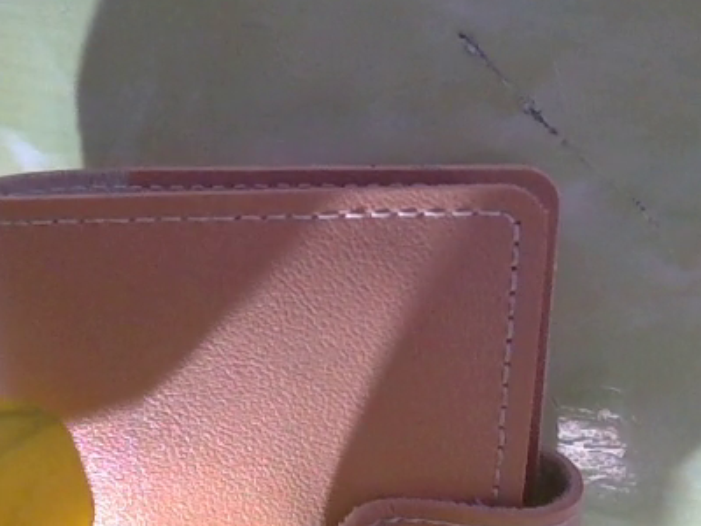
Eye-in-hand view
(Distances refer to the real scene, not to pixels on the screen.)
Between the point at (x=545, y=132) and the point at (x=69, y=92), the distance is 7 centimeters.
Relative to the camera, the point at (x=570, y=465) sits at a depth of 9 centimeters.
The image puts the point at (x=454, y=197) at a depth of 8 centimeters.
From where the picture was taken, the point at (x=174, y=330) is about 8 centimeters away.
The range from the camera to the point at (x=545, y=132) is 9 centimeters.
